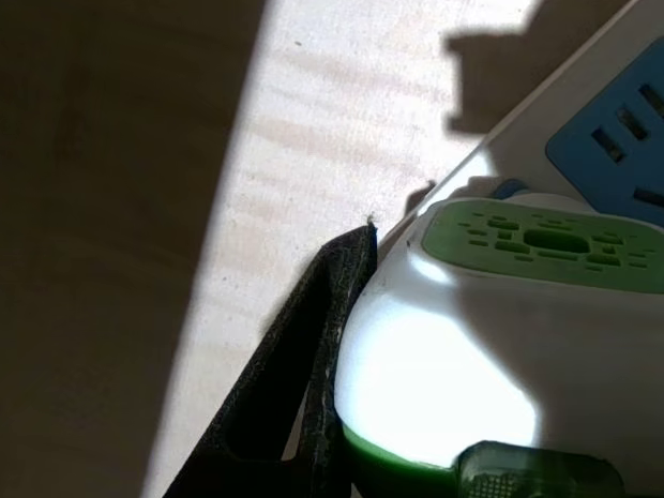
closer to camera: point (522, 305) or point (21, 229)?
point (522, 305)
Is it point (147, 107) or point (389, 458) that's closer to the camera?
point (389, 458)
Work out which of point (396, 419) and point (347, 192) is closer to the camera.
point (396, 419)
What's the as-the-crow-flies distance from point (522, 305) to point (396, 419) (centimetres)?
2.0
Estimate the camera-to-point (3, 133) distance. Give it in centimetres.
22.1
